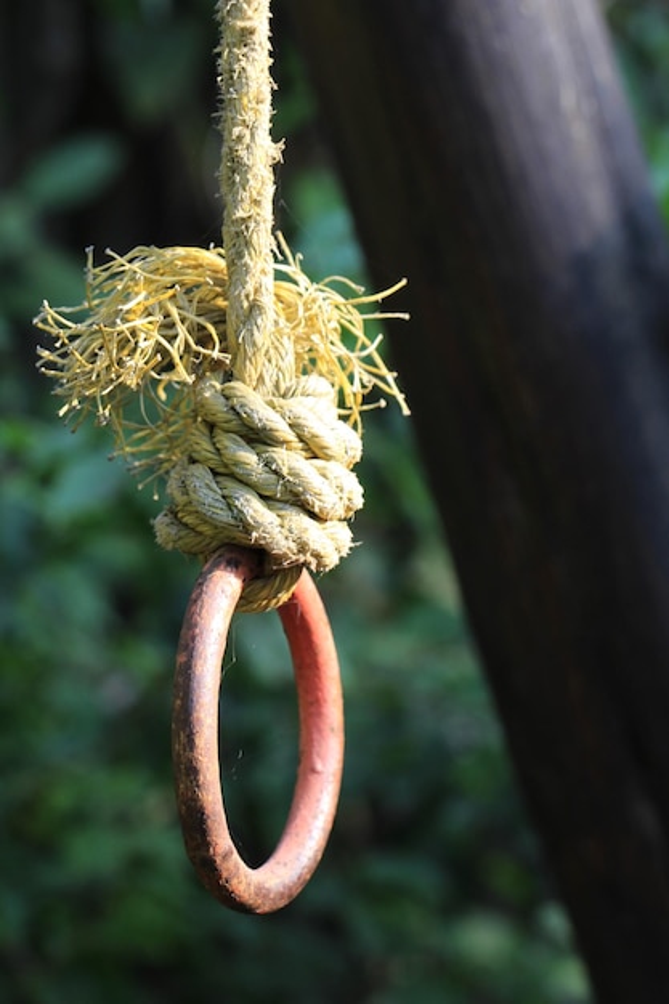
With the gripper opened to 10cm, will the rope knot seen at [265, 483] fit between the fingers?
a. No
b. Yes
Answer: b.
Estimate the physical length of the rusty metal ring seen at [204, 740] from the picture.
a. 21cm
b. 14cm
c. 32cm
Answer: b.
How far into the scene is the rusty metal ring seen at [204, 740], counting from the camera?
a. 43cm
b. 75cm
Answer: b.
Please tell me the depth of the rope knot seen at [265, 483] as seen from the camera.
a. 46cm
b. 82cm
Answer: b.
